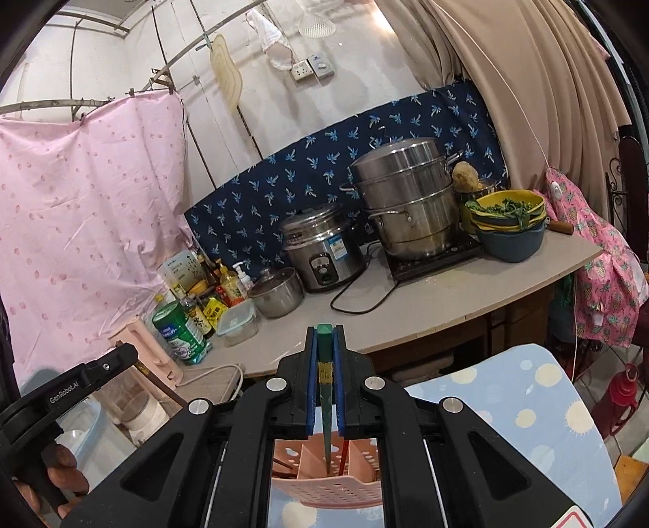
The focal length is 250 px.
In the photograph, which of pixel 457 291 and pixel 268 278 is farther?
pixel 268 278

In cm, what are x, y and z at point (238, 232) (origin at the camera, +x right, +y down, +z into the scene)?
(-40.8, -18.9, 110.9)

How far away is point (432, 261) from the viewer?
65.8cm

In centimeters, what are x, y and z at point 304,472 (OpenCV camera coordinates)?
(-2.7, 24.7, 23.7)

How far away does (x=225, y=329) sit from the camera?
75.2cm

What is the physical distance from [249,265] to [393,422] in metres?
1.206

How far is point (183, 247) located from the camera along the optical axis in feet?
3.608

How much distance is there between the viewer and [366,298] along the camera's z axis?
0.713 m

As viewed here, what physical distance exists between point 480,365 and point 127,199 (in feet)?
4.061

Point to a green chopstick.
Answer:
(325,390)

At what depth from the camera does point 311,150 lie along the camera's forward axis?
35.71 inches

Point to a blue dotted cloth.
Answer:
(527, 410)

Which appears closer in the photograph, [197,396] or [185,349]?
[197,396]

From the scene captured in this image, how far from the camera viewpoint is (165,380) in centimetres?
57.7

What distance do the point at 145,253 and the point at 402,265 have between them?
97.7cm

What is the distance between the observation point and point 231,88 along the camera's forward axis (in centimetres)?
71.1

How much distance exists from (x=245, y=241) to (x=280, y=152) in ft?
1.471

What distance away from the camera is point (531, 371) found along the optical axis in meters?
0.297
